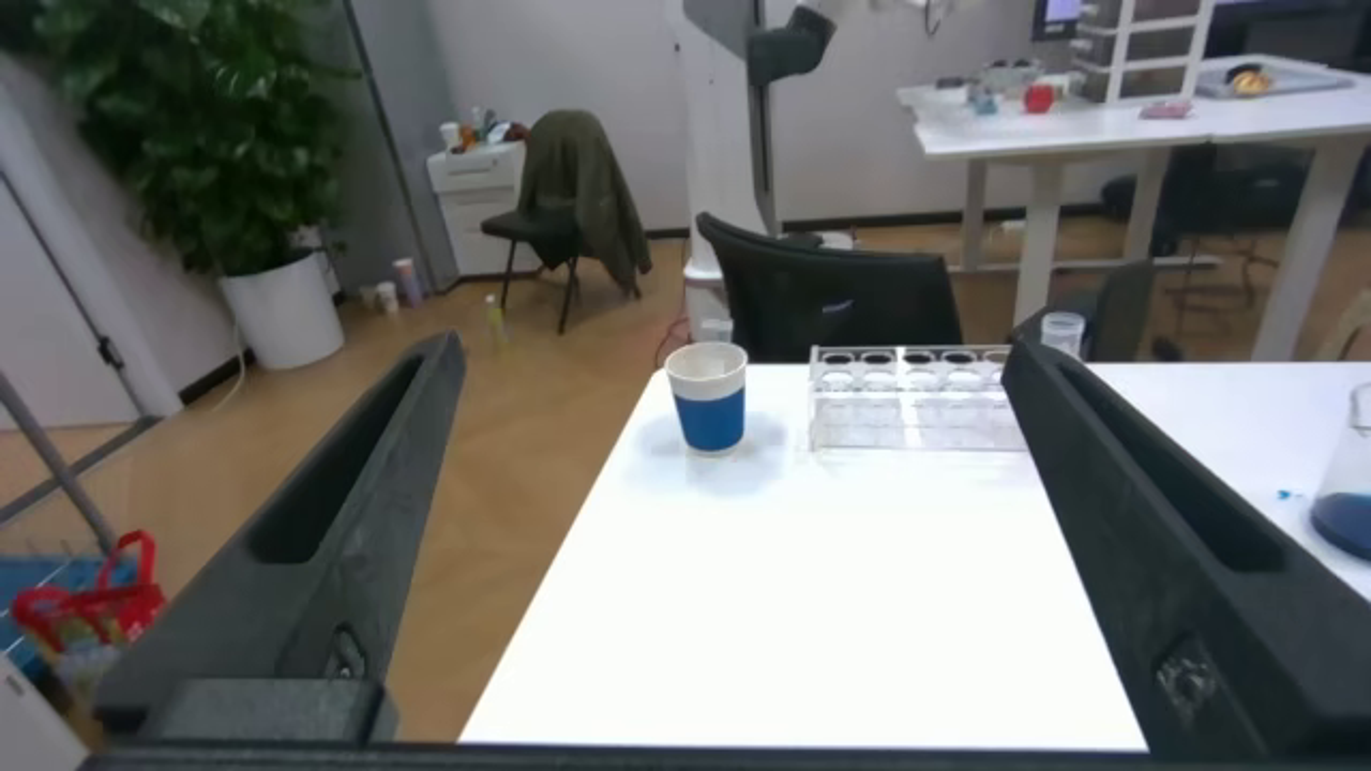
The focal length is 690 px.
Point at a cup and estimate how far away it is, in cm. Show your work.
Pixel: (707, 367)
Edge pixels: (705, 343), (705, 450)
Apparent span = 450 - 343 = 107 px
Physical span ≈ 10.4 cm
Distance from the camera = focal length · physical span / apparent span = 690 · 10.4 / 107 = 67.1 cm
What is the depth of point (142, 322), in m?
2.451
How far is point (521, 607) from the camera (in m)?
1.499
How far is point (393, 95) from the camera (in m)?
2.953
